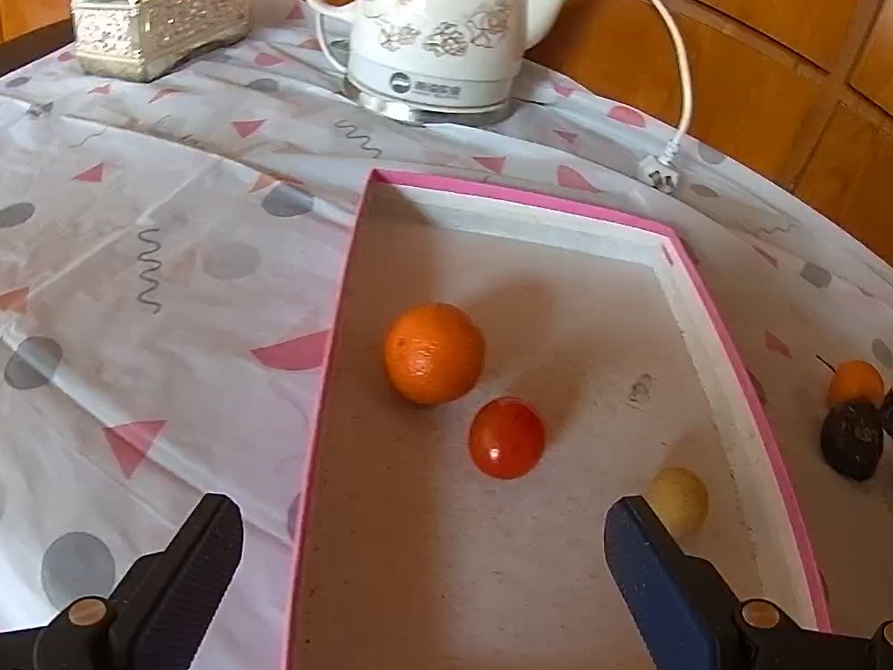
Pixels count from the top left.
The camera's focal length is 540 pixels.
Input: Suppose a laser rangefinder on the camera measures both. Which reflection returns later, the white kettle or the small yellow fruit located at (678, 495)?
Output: the white kettle
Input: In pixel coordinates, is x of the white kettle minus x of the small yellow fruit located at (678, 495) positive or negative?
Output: negative
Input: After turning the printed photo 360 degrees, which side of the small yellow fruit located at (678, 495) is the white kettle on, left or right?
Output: left
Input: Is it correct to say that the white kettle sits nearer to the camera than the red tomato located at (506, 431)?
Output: no
